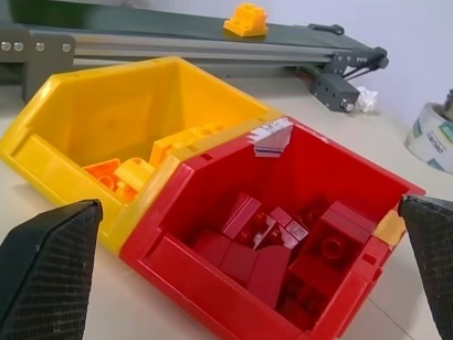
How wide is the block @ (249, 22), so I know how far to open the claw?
The width across the block @ (249, 22) works out to 2.0in.
